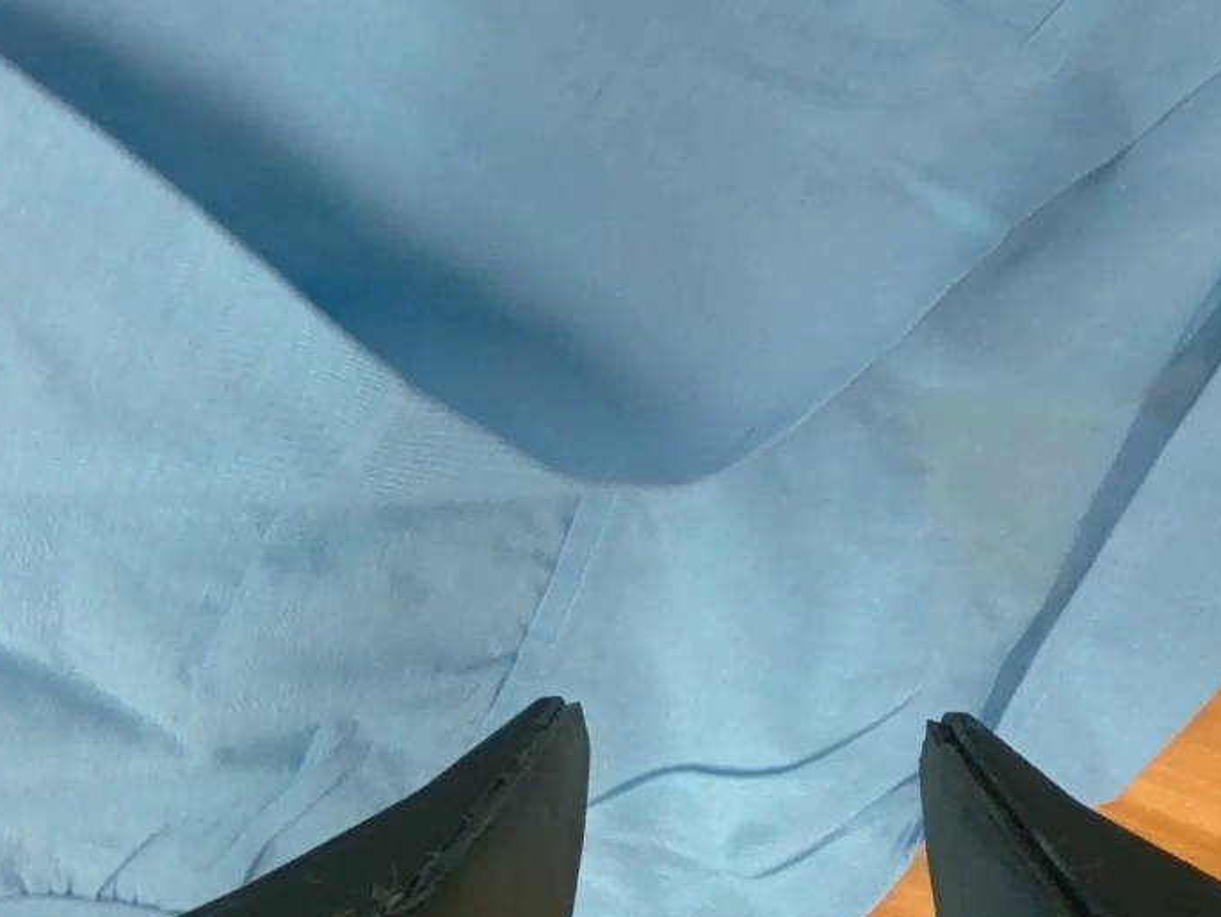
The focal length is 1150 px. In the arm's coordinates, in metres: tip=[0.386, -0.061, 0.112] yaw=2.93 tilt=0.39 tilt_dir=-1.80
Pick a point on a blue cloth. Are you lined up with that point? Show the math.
Blue cloth: pixel (333, 351)
Where the gripper would land: (756, 451)
Offset right in the image ≈ -0.085 m
Offset up in the image ≈ 0.023 m
Image right, in the arm's axes = (cos(yaw), sin(yaw)) = (cos(2.93), sin(2.93)) = (-0.978, 0.210)
Image up, in the arm's axes = (-sin(yaw), cos(yaw)) = (-0.210, -0.978)
Move = offset right × image right + offset up × image up = -0.085 × (-0.978, 0.210) + 0.023 × (-0.210, -0.978) = (0.078, -0.040) m
Goal = tip + move = (0.386, -0.061) + (0.078, -0.040) = (0.464, -0.101) m
Distance to move = √(0.078² + (-0.040)²) = 0.088 m
Lined up (within 0.02 m)? 0.088 ≥ 0.02, so no
